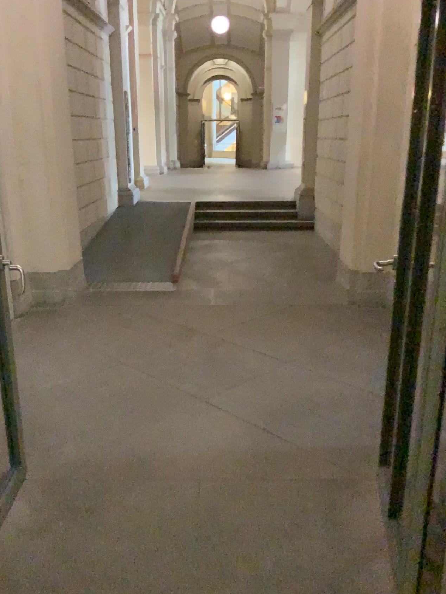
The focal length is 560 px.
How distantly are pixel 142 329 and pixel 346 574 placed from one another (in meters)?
2.81

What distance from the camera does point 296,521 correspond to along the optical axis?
7.71ft

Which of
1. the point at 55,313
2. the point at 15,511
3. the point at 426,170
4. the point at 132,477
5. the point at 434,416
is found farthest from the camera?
the point at 55,313

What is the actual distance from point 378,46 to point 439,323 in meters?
4.12

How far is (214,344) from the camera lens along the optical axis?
4.25 meters

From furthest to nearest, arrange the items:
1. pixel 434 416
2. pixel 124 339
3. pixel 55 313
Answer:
pixel 55 313
pixel 124 339
pixel 434 416

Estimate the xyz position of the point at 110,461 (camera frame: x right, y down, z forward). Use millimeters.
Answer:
(-554, 814, 2773)

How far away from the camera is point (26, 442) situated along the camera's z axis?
2.91 meters

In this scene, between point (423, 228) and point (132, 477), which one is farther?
point (132, 477)

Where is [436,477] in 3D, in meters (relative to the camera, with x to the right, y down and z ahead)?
(0.70, 0.59, 1.84)

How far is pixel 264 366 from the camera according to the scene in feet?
12.8

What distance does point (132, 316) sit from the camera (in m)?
4.82

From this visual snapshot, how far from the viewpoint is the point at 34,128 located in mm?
4908

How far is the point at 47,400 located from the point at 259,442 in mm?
1333

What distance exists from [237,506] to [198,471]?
32cm

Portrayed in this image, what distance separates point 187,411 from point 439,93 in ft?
7.12

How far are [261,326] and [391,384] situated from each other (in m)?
2.17

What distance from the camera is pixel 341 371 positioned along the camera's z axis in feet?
12.5

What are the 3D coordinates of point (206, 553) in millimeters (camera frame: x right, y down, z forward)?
(-65, 995, 2173)

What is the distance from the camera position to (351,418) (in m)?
3.21

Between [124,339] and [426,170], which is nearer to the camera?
[426,170]

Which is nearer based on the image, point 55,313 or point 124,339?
point 124,339

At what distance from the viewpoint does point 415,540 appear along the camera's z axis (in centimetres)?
188
